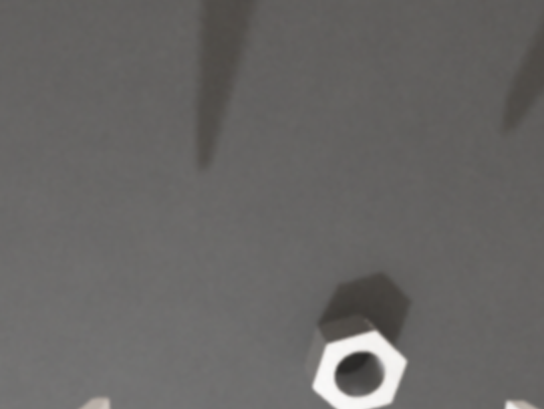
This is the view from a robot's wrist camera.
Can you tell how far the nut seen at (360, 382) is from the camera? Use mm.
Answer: 152 mm
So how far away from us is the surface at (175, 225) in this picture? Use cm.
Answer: 14.3 cm
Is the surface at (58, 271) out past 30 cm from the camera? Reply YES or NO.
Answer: NO
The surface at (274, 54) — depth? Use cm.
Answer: 14.0 cm
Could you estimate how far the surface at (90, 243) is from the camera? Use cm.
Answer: 13.9 cm
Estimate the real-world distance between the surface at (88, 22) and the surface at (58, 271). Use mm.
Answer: 88 mm
